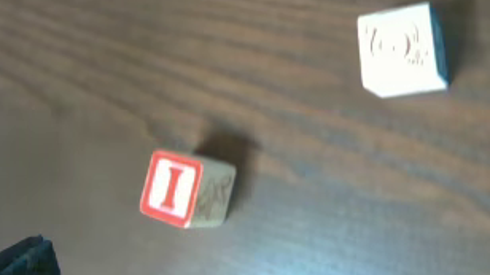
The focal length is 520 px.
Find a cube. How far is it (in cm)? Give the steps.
Location: (190, 180)
Opposite edges: (145, 181), (228, 201)
Size in the image = sqrt((228 - 145)^2 + (201 - 181)^2) = 85 px
Physical size: about 4.1 cm
Depth = focal length * physical size / size in the image = 520 * 4.1 / 85 = 25.1 cm
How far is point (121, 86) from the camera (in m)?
0.31
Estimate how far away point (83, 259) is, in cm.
29.2
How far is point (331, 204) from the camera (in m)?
0.24
